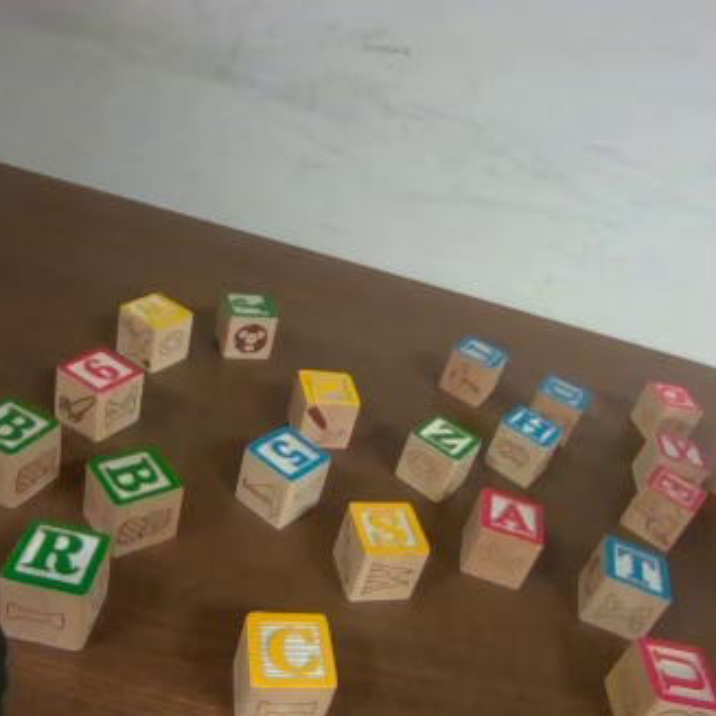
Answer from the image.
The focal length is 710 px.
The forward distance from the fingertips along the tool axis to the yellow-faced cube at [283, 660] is 0.11 m.
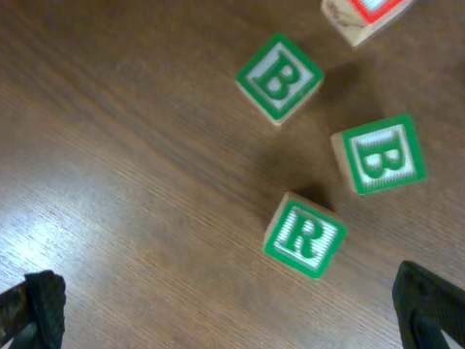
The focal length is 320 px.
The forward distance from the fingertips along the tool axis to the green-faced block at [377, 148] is 0.06 m.
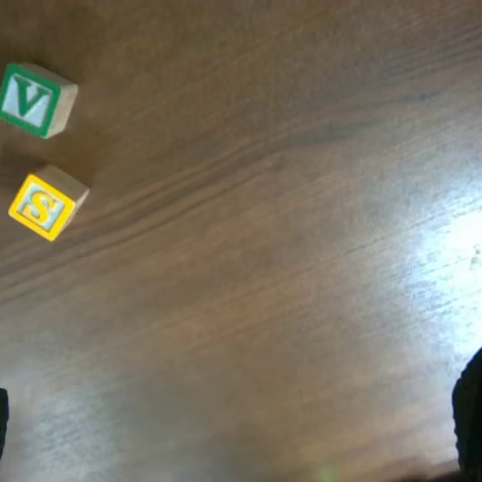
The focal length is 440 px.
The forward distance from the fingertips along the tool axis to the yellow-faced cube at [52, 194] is 0.17 m.
